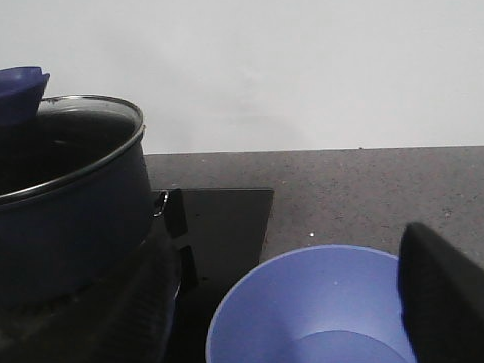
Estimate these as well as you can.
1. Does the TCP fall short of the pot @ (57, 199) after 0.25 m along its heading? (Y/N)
N
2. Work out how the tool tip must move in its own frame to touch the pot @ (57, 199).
Move the gripper 14.0 cm left, 7.7 cm down and 17.4 cm forward.
